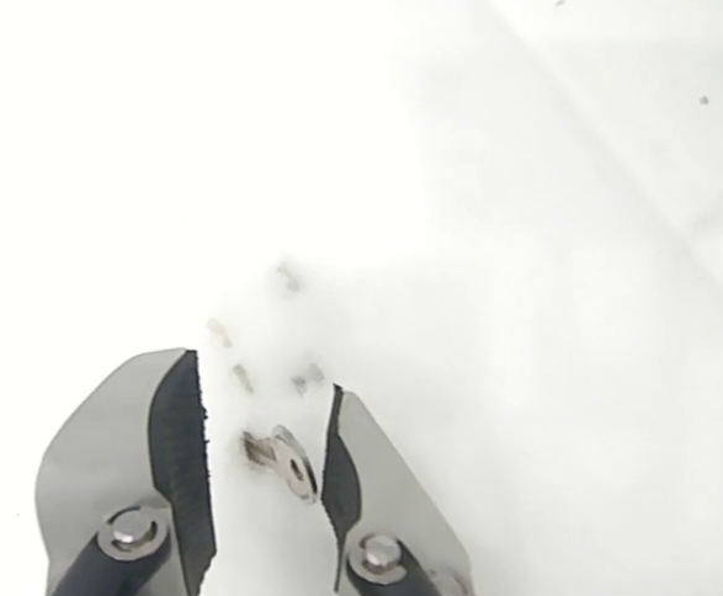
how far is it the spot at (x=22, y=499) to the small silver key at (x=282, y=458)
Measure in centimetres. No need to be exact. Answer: Estimated: 9 centimeters.
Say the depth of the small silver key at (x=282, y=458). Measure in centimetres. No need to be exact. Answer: Close to 15 centimeters.
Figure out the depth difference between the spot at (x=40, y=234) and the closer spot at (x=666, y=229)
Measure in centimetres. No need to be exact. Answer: Approximately 3 centimeters.
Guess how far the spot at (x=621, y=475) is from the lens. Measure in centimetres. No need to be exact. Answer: Depth: 14 centimeters.
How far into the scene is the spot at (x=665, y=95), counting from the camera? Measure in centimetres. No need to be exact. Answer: Looks like 16 centimeters.
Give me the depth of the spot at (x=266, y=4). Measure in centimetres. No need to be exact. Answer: The depth is 18 centimeters.
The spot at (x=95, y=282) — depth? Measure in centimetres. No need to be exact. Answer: About 18 centimeters.
